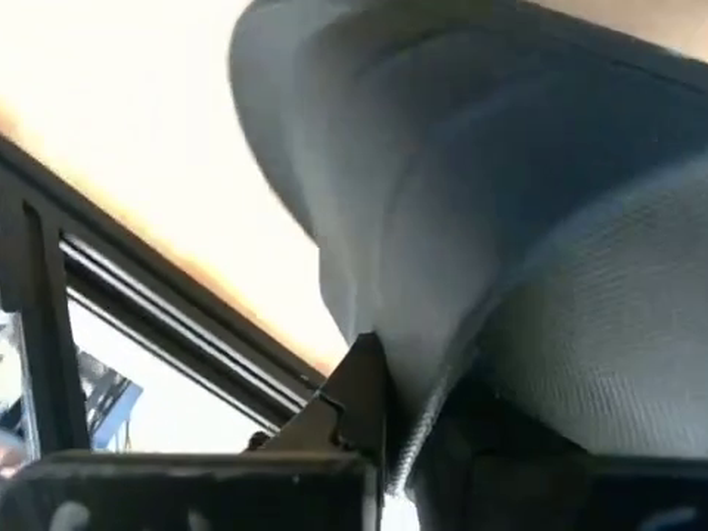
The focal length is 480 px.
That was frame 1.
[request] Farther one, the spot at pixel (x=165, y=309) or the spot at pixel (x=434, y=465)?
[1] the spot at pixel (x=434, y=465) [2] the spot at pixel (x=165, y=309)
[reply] [2] the spot at pixel (x=165, y=309)
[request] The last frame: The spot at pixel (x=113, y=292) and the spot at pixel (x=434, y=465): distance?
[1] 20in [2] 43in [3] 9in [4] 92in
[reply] [3] 9in
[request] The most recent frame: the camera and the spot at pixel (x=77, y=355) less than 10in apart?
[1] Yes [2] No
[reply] [1] Yes
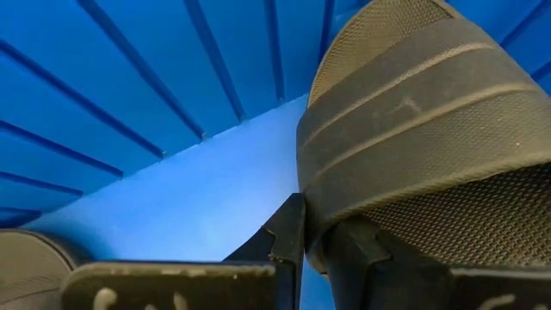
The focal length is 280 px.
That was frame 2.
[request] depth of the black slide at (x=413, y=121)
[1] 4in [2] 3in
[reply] [2] 3in
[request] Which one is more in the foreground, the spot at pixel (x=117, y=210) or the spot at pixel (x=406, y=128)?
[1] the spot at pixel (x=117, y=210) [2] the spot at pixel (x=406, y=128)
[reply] [2] the spot at pixel (x=406, y=128)
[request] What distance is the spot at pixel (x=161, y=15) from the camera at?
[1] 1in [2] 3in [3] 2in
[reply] [2] 3in
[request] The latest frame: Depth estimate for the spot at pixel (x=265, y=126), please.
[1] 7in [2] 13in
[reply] [1] 7in
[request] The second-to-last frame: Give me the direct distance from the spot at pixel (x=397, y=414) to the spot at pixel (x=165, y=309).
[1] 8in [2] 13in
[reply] [1] 8in
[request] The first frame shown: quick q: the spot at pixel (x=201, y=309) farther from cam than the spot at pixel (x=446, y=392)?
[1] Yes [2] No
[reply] [1] Yes
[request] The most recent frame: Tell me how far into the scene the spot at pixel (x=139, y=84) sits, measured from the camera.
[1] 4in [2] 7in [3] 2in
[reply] [1] 4in
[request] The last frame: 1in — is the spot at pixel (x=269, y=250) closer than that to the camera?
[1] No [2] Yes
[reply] [1] No
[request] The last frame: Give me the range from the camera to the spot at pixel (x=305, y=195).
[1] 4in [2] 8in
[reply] [1] 4in
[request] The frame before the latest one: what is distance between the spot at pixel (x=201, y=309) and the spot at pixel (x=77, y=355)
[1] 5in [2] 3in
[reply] [2] 3in
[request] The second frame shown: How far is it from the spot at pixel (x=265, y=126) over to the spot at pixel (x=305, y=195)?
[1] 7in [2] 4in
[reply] [2] 4in
